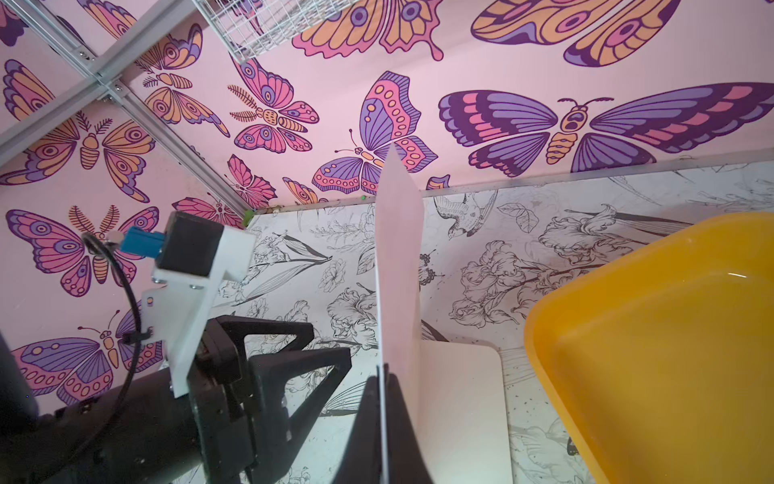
**Question:** Is the yellow tray at [649, 341] positioned on the right or on the left of the white menu holder at [450, 375], as seen in the image?
**Answer:** right

**Question:** Does pushing the gripper 0.2 m ahead make its fingertips overshoot the white menu holder at [450, 375]? (Y/N)
**Answer:** Y

